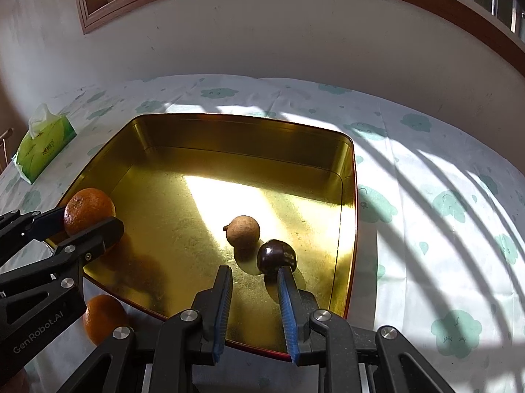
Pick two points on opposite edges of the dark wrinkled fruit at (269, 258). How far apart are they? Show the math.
Actual size ≈ 2.6 cm
Opposite edges: (257, 263), (294, 251)
Size in the image = √((294 - 257)² + (263 - 251)²) = 39 px
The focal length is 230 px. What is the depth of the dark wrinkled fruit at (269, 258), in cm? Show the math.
Depth = focal length · actual size / size in the image = 230 · 2.6 / 39 = 15.3 cm
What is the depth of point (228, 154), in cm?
23.7
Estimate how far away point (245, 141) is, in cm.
21.9
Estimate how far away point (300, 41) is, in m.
0.38
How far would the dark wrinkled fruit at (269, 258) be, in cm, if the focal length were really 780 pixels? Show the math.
Depth = focal length · actual size / size in the image = 780 · 2.6 / 39 = 52.0 cm
